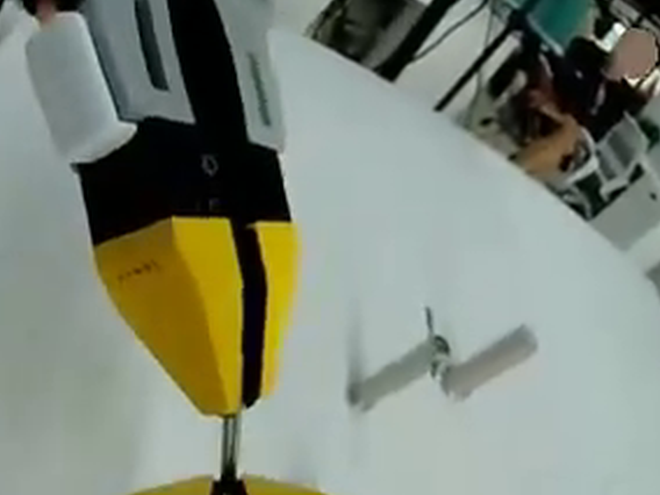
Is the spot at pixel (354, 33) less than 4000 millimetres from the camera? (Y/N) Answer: Y
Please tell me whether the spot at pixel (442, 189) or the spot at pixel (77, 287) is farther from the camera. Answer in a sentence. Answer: The spot at pixel (442, 189) is further.
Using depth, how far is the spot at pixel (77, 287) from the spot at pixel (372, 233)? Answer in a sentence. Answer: They're about 213 millimetres apart.
